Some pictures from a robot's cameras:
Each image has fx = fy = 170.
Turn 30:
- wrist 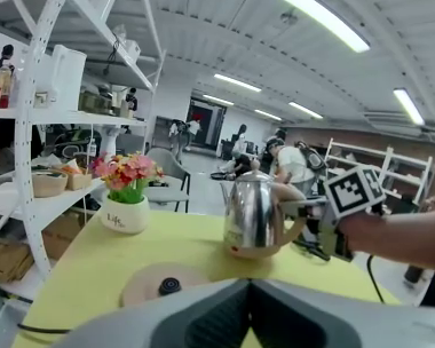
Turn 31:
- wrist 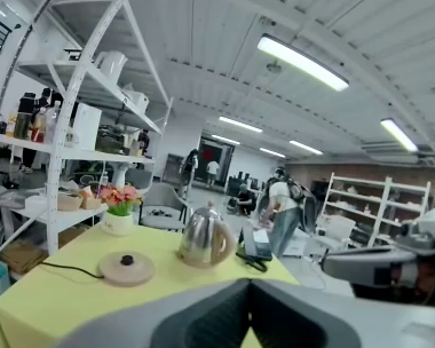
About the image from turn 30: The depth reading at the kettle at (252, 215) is 0.35 m.
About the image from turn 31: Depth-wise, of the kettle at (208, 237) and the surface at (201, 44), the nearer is the kettle at (208, 237).
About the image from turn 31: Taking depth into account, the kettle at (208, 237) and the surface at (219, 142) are 5.24 m apart.
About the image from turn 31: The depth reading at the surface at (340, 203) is 4.15 m.
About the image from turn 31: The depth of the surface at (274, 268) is 0.61 m.
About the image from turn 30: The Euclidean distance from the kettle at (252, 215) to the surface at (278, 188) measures 0.09 m.
